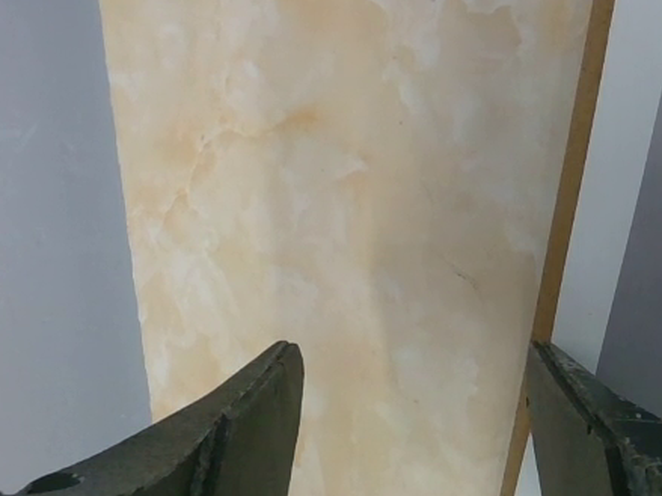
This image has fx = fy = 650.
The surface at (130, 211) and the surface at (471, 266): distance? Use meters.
0.150
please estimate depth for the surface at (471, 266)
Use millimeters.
161
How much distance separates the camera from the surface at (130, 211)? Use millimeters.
261
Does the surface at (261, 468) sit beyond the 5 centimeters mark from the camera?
yes
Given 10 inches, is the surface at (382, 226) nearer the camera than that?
yes
